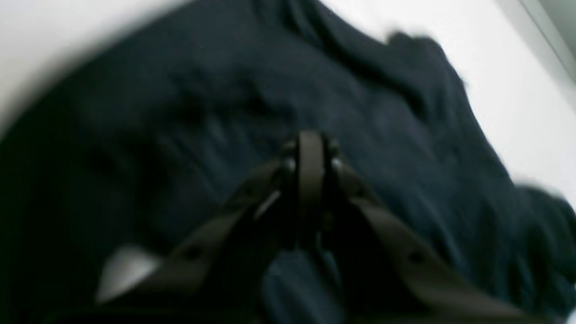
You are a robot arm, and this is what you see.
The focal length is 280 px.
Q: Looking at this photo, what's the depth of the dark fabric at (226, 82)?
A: Roughly 0.184 m from the viewpoint.
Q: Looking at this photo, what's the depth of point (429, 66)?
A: Roughly 0.270 m from the viewpoint.
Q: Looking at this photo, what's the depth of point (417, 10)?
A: Roughly 0.281 m from the viewpoint.
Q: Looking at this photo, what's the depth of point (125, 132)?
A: Roughly 0.155 m from the viewpoint.
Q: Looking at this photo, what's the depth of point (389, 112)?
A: Roughly 0.241 m from the viewpoint.
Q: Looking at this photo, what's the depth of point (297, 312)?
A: Roughly 0.183 m from the viewpoint.
